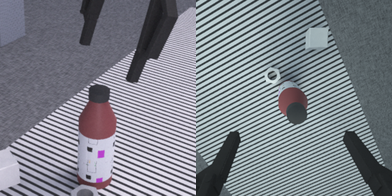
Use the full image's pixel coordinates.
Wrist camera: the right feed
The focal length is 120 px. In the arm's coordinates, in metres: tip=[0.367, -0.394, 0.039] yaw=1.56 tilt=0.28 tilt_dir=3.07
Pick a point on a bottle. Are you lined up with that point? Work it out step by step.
Bottle: pixel (290, 97)
Where the gripper would land: (288, 114)
Offset right in the image ≈ 0.007 m
Offset up in the image ≈ 0.017 m
Image right, in the arm's axes = (cos(yaw), sin(yaw)) = (cos(1.56), sin(1.56)) = (0.011, 1.000)
Image up, in the arm's axes = (-sin(yaw), cos(yaw)) = (-1.000, 0.011)
Move = offset right × image right + offset up × image up = 0.007 × (0.011, 1.000) + 0.017 × (-1.000, 0.011) = (-0.017, 0.007) m
Target = tip + move = (0.367, -0.394) + (-0.017, 0.007) = (0.350, -0.387) m
Distance to move = √((-0.017)² + 0.007²) = 0.018 m
Lined up (within 0.02 m)? 0.018 < 0.02, so yes
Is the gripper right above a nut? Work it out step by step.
Nut: pixel (271, 81)
Where the gripper would land: (288, 114)
Offset right in the image ≈ -0.031 m
Offset up in the image ≈ 0.029 m
Image right, in the arm's axes = (cos(yaw), sin(yaw)) = (cos(1.56), sin(1.56)) = (0.011, 1.000)
Image up, in the arm's axes = (-sin(yaw), cos(yaw)) = (-1.000, 0.011)
Move = offset right × image right + offset up × image up = -0.031 × (0.011, 1.000) + 0.029 × (-1.000, 0.011) = (-0.029, -0.031) m
Target = tip + move = (0.367, -0.394) + (-0.029, -0.031) = (0.338, -0.425) m
Distance to move = √((-0.029)² + (-0.031)²) = 0.042 m
Lined up (within 0.02 m)? 0.042 ≥ 0.02, so no
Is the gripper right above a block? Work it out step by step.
Block: pixel (316, 38)
Where the gripper would land: (288, 114)
Offset right in the image ≈ 0.073 m
Offset up in the image ≈ 0.127 m
Image right, in the arm's axes = (cos(yaw), sin(yaw)) = (cos(1.56), sin(1.56)) = (0.011, 1.000)
Image up, in the arm's axes = (-sin(yaw), cos(yaw)) = (-1.000, 0.011)
Move = offset right × image right + offset up × image up = 0.073 × (0.011, 1.000) + 0.127 × (-1.000, 0.011) = (-0.126, 0.074) m
Target = tip + move = (0.367, -0.394) + (-0.126, 0.074) = (0.241, -0.320) m
Distance to move = √((-0.126)² + 0.074²) = 0.146 m
Lined up (within 0.02 m)? 0.146 ≥ 0.02, so no
